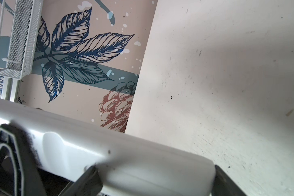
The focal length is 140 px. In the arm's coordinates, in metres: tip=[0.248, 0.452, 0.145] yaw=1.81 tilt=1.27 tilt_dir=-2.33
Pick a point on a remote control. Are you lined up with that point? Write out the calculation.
Remote control: at (108, 153)
Spot straight below the gripper: (153, 172)
Error right in the image ~ -0.004 m
Error up in the image ~ 0.010 m
Image right, in the arm's axes = (cos(yaw), sin(yaw)) = (cos(1.81), sin(1.81)) = (-0.237, 0.972)
Image up, in the arm's axes = (-sin(yaw), cos(yaw)) = (-0.972, -0.237)
Move = error right * image right + error up * image up = -0.004 * (-0.237, 0.972) + 0.010 * (-0.972, -0.237) = (-0.009, -0.006) m
New position = tip + move = (0.248, 0.452) + (-0.009, -0.006) = (0.239, 0.446) m
Distance to move = sqrt((-0.009)**2 + (-0.006)**2) = 0.011 m
Lined up (within 0.02 m)? 0.011 < 0.02, so yes
